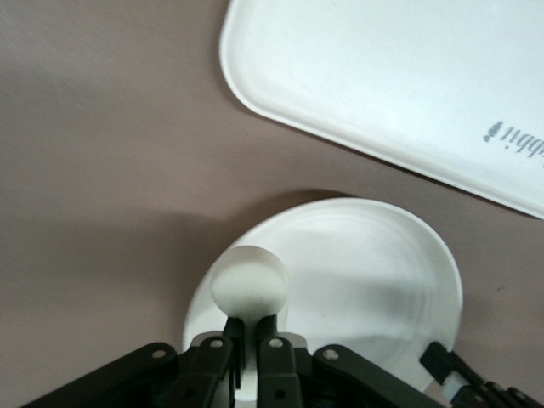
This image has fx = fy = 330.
The surface at (124, 66) appears at a camera distance of 18.1 cm.
Seen from the camera, of the surface at (355, 345) and the bun at (250, 280) the further one is the surface at (355, 345).
The surface at (486, 140) appears at a camera distance of 23.1 cm.
The surface at (17, 181) sits 18.8 cm from the camera.
Judging by eye, the surface at (281, 48) is 18.8 cm from the camera.
The distance from the camera to the surface at (158, 333) comes out to 23.2 cm.
The distance between the lens and the surface at (351, 36) is 19.3 cm.
